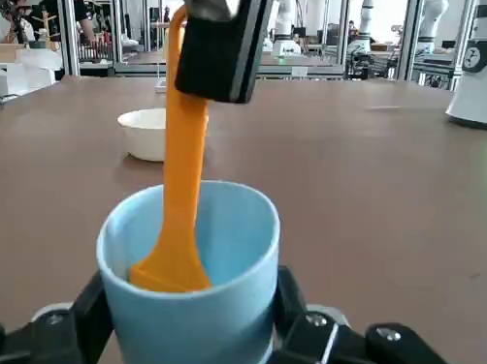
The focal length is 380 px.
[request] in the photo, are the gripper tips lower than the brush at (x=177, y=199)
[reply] yes
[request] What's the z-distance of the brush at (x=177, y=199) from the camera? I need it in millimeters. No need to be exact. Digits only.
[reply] 128
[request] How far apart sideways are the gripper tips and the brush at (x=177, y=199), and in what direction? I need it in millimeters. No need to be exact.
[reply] 5 left
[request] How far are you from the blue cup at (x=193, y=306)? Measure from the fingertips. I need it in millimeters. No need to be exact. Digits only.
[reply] 54
